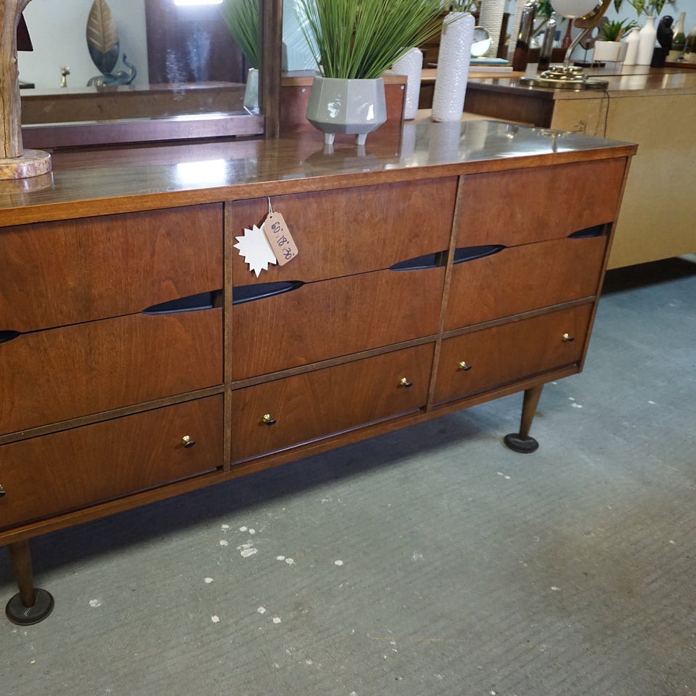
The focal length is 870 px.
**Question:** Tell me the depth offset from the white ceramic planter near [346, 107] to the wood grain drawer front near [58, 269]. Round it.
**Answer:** -0.4 m

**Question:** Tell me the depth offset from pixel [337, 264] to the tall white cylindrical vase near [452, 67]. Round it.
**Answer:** 0.6 m

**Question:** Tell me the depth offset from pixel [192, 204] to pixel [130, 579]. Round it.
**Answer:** 0.3 m

